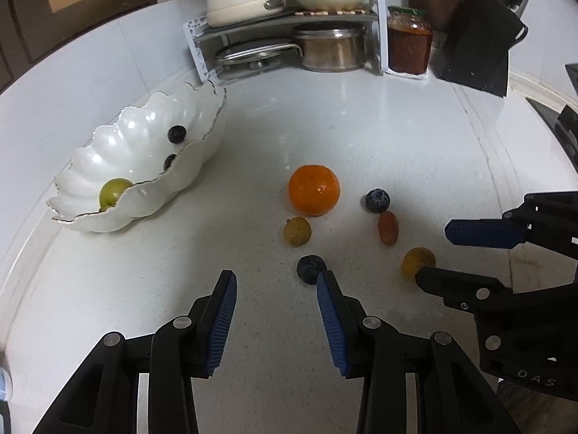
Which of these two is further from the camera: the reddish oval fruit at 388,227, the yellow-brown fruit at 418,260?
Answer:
The reddish oval fruit.
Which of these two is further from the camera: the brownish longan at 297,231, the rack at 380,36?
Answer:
The rack.
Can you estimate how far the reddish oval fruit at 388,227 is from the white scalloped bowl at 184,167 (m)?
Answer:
Around 0.187 m.
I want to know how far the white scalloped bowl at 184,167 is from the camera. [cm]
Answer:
Around 21.7 cm.
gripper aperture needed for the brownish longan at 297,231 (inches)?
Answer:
Around 0.9 in.
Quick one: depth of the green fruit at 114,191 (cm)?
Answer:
Around 22.4 cm.
